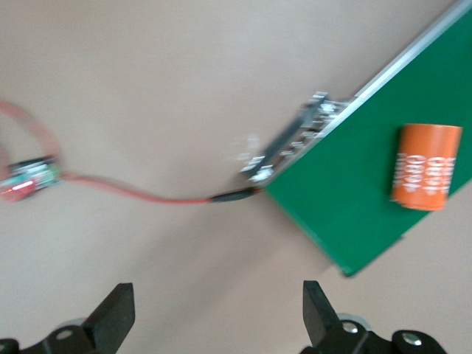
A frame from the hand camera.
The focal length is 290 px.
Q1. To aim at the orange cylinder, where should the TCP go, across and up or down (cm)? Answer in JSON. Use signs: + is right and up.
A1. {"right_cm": 19.3, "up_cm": 8.4}

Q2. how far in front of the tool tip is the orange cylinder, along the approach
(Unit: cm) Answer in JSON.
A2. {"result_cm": 11.7}

